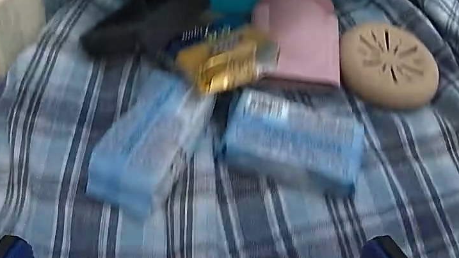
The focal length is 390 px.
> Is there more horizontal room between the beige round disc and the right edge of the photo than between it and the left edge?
no
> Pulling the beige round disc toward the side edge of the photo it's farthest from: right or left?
left
